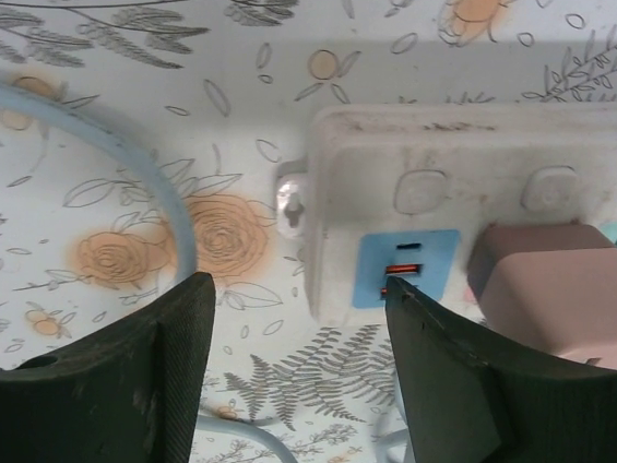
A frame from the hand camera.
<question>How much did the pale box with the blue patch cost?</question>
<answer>I can't tell its price from the photo.</answer>
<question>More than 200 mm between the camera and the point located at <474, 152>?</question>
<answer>no</answer>
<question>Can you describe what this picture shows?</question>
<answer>Two dark gripper fingers are over a floral-patterned surface, near a pale rounded box with a blue patch, a pinkish block-like object and some bluish-grey tubing or cable.</answer>
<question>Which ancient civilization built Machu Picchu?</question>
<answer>The Inca civilization built Machu Picchu.</answer>
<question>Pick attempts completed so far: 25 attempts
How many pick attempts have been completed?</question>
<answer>25 attempts</answer>
